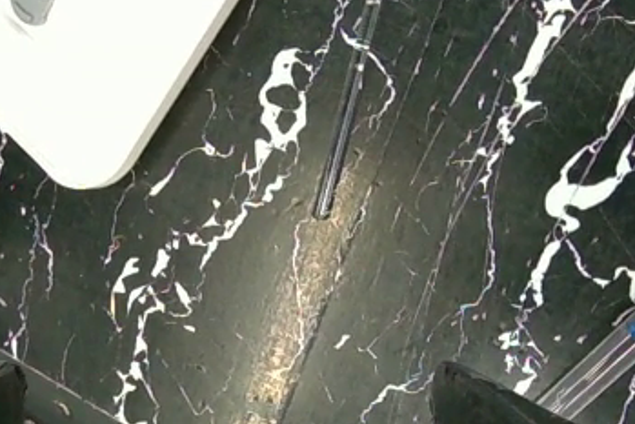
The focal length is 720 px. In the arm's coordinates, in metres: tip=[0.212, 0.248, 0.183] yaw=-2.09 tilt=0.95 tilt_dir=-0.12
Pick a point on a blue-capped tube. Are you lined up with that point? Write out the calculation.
Blue-capped tube: pixel (623, 344)
Where the gripper would land, going straight down: (428, 329)
Gap right in the picture ≈ 0.071 m
Gap up in the picture ≈ -0.004 m
Picture right, in the arm's axes = (cos(yaw), sin(yaw)) = (cos(-2.09), sin(-2.09)) = (-0.496, -0.868)
Picture up, in the arm's axes = (-sin(yaw), cos(yaw)) = (0.868, -0.496)
Move = gap right · picture right + gap up · picture up = 0.071 · (-0.496, -0.868) + (-0.004) · (0.868, -0.496) = (-0.039, -0.060) m
New position = tip + move = (0.212, 0.248) + (-0.039, -0.060) = (0.173, 0.188) m
Length of the move = √((-0.039)² + (-0.060)²) = 0.072 m
Lined up (within 0.02 m)? 0.072 ≥ 0.02, so no
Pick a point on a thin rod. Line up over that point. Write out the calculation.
Thin rod: pixel (350, 104)
Where the gripper would land, going straight down: (428, 329)
Gap right in the picture ≈ -0.032 m
Gap up in the picture ≈ 0.096 m
Picture right, in the arm's axes = (cos(yaw), sin(yaw)) = (cos(-2.09), sin(-2.09)) = (-0.496, -0.868)
Picture up, in the arm's axes = (-sin(yaw), cos(yaw)) = (0.868, -0.496)
Move = gap right · picture right + gap up · picture up = -0.032 · (-0.496, -0.868) + 0.096 · (0.868, -0.496) = (0.099, -0.020) m
New position = tip + move = (0.212, 0.248) + (0.099, -0.020) = (0.311, 0.228) m
Length of the move = √(0.099² + (-0.020)²) = 0.101 m
Lined up already (within 0.02 m)? 0.101 ≥ 0.02, so no
